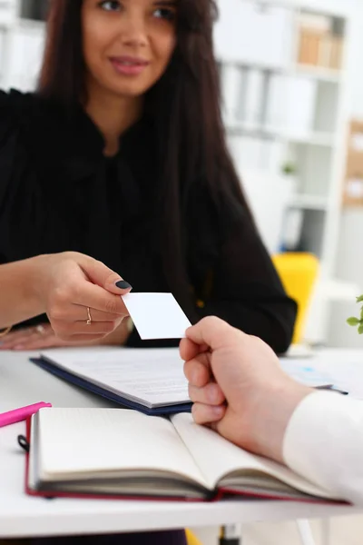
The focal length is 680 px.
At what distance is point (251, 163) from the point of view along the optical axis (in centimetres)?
411

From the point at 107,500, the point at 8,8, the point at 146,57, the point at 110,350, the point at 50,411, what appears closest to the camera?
the point at 107,500

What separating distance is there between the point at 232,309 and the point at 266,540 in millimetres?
1047

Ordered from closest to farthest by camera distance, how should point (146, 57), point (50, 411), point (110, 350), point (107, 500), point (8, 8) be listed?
point (107, 500) → point (50, 411) → point (110, 350) → point (146, 57) → point (8, 8)

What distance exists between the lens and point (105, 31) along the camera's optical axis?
4.47 feet

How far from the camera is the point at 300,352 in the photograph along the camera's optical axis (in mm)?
1273

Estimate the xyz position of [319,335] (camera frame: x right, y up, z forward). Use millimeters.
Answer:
(863, -393, 4238)

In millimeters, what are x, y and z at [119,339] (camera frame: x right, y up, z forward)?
(-111, -119, 1214)

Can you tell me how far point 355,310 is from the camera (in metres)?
4.38

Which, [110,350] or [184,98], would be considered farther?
[184,98]

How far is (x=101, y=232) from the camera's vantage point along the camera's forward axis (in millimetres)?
1379

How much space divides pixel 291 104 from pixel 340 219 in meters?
0.91

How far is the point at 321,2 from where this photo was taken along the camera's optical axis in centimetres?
441

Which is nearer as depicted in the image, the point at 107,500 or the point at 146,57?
the point at 107,500

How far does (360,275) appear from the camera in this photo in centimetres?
446

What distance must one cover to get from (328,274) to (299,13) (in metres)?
1.66

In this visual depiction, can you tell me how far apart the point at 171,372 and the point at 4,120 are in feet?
2.49

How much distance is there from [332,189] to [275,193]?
159cm

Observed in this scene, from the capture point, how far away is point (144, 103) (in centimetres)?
154

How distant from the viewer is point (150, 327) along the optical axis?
2.06ft

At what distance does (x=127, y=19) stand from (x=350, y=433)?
106 centimetres

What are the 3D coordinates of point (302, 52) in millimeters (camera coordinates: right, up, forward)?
(756, 1372, 4238)

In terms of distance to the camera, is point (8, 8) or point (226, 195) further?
point (8, 8)
